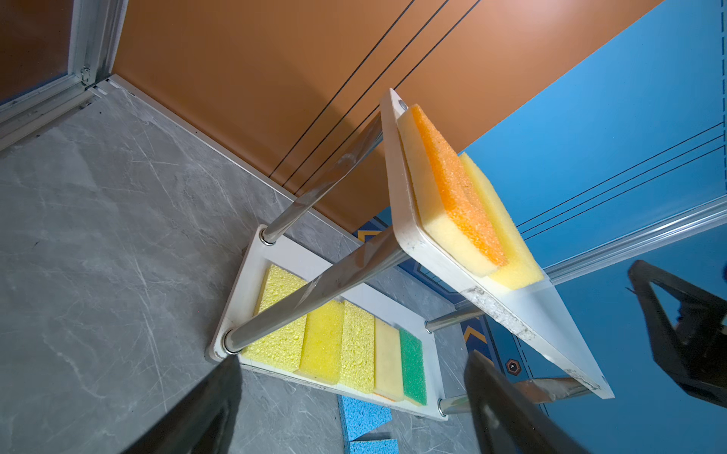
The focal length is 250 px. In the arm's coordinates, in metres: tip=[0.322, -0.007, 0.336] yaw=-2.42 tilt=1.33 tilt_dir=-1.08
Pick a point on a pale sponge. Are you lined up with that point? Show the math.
Pale sponge: pixel (455, 223)
Where the gripper would land if lowered vertically: (131, 450)
Offset right in the image ≈ 0.035 m
Offset up in the image ≈ 0.064 m
Image right, in the arm's axes = (cos(yaw), sin(yaw)) = (cos(-2.42), sin(-2.42)) = (-0.751, -0.661)
Image up, in the arm's axes = (-sin(yaw), cos(yaw)) = (0.661, -0.751)
Move = offset right * image right + offset up * image up = 0.035 * (-0.751, -0.661) + 0.064 * (0.661, -0.751) = (0.016, -0.071) m
Goal = tip + move = (0.322, -0.007) + (0.016, -0.071) = (0.338, -0.078) m
Length of the move = sqrt(0.016^2 + (-0.071)^2) = 0.073 m
Lined up (within 0.02 m)? 0.073 >= 0.02, so no
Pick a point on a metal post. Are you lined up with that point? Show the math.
Metal post: pixel (379, 254)
Where the gripper would land if lowered vertically: (131, 450)
Offset right in the image ≈ 0.036 m
Offset up in the image ≈ 0.076 m
Image right, in the arm's axes = (cos(yaw), sin(yaw)) = (cos(-2.42), sin(-2.42)) = (-0.751, -0.661)
Image up, in the arm's axes = (-sin(yaw), cos(yaw)) = (0.661, -0.751)
Move = offset right * image right + offset up * image up = 0.036 * (-0.751, -0.661) + 0.076 * (0.661, -0.751) = (0.023, -0.081) m
Goal = tip + move = (0.322, -0.007) + (0.023, -0.081) = (0.345, -0.088) m
Length of the move = sqrt(0.023^2 + (-0.081)^2) = 0.084 m
Lined up (within 0.02 m)? 0.084 >= 0.02, so no
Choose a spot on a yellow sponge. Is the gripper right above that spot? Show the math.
Yellow sponge: pixel (357, 339)
Where the gripper would land if lowered vertically: (131, 450)
Offset right in the image ≈ 0.240 m
Offset up in the image ≈ 0.141 m
Image right, in the arm's axes = (cos(yaw), sin(yaw)) = (cos(-2.42), sin(-2.42)) = (-0.751, -0.661)
Image up, in the arm's axes = (-sin(yaw), cos(yaw)) = (0.661, -0.751)
Move = offset right * image right + offset up * image up = 0.240 * (-0.751, -0.661) + 0.141 * (0.661, -0.751) = (-0.087, -0.265) m
Goal = tip + move = (0.322, -0.007) + (-0.087, -0.265) = (0.235, -0.272) m
Length of the move = sqrt((-0.087)^2 + (-0.265)^2) = 0.279 m
Lined up (within 0.02 m)? 0.279 >= 0.02, so no
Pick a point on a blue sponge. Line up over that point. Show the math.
Blue sponge: pixel (362, 415)
Where the gripper would land if lowered vertically: (131, 450)
Offset right in the image ≈ 0.318 m
Offset up in the image ≈ 0.059 m
Image right, in the arm's axes = (cos(yaw), sin(yaw)) = (cos(-2.42), sin(-2.42)) = (-0.751, -0.661)
Image up, in the arm's axes = (-sin(yaw), cos(yaw)) = (0.661, -0.751)
Move = offset right * image right + offset up * image up = 0.318 * (-0.751, -0.661) + 0.059 * (0.661, -0.751) = (-0.200, -0.255) m
Goal = tip + move = (0.322, -0.007) + (-0.200, -0.255) = (0.122, -0.262) m
Length of the move = sqrt((-0.200)^2 + (-0.255)^2) = 0.324 m
Lined up before the move (within 0.02 m)? 0.324 >= 0.02, so no
